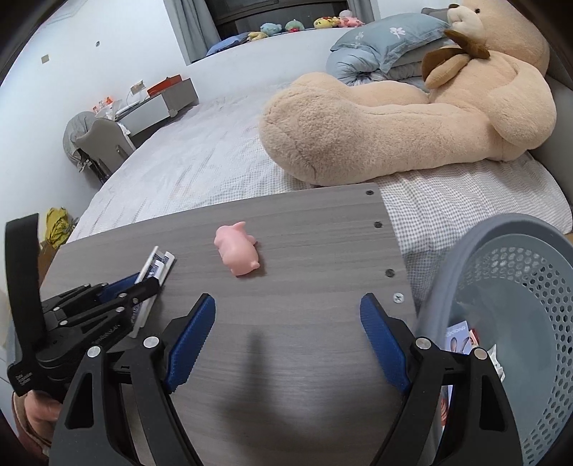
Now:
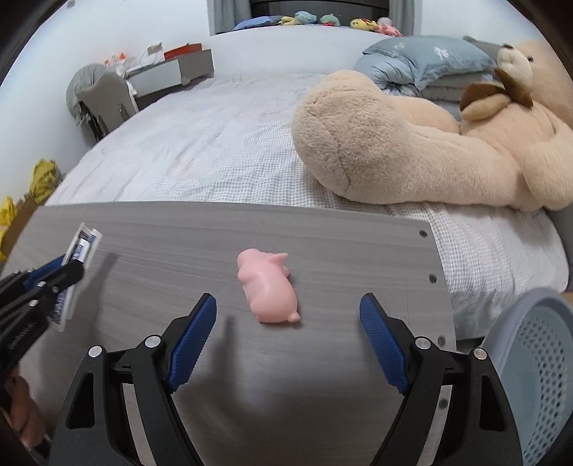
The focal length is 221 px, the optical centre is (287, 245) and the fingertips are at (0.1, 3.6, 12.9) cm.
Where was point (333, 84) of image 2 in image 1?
[281, 93]
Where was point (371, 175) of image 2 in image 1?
[330, 160]
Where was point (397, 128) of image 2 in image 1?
[343, 114]
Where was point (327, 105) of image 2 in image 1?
[278, 112]
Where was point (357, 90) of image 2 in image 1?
[300, 93]
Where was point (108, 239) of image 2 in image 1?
[122, 256]
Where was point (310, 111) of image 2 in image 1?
[268, 120]
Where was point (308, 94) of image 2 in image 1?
[265, 107]
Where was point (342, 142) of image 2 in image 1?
[297, 139]
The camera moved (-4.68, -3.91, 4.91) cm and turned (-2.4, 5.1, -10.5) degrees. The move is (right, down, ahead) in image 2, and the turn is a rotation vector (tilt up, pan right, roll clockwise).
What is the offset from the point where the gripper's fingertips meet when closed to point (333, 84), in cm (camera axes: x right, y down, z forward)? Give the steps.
In image 1: (281, 93)
Lens distortion: too large to triangulate
Estimated depth ≈ 21.4 cm
Right of the camera ≈ 5.6 cm
Down from the camera ≈ -19.8 cm
From the fingertips = (right, down, depth) - fingertips = (5.6, -19.8, 21.4) - (0.1, 3.6, 12.9) = (5.5, -23.4, 8.5) cm
If I closed now, would that point be between the fingertips? no
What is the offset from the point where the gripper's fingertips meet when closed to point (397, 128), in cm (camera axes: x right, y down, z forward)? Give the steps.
In image 1: (343, 114)
Lens distortion: too large to triangulate
Estimated depth ≈ 22.1 cm
Right of the camera ≈ 13.6 cm
Down from the camera ≈ -14.5 cm
From the fingertips = (right, down, depth) - fingertips = (13.6, -14.5, 22.1) - (0.1, 3.6, 12.9) = (13.5, -18.1, 9.2) cm
If I closed now, would that point be between the fingertips? no
